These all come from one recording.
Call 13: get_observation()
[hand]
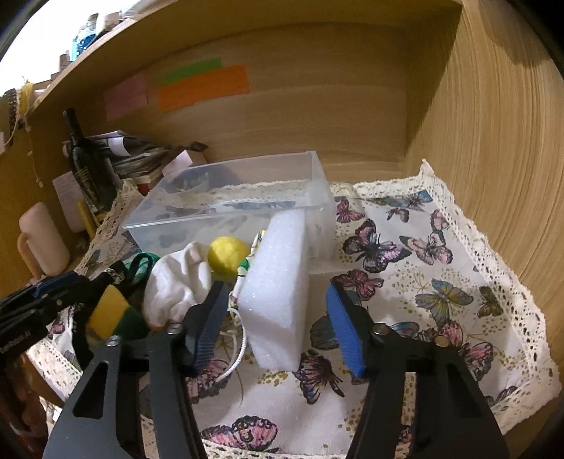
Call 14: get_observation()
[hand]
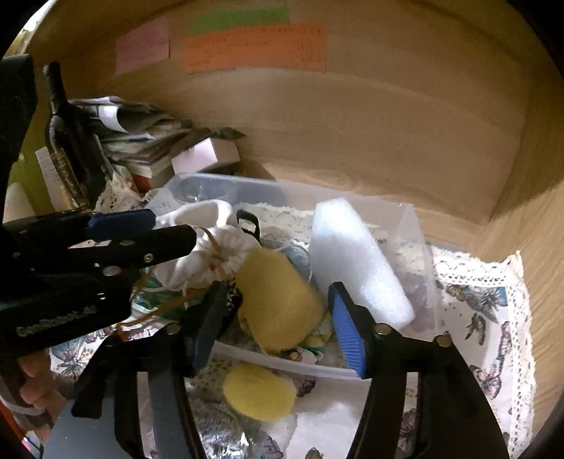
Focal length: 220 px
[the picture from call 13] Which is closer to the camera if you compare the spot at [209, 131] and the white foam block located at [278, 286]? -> Pretty sure it's the white foam block located at [278, 286].
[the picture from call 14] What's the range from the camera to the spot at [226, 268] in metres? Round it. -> 0.15 m or so.
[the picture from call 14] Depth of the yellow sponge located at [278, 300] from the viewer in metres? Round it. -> About 0.13 m.
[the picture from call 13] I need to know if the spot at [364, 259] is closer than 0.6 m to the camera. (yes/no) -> Yes.
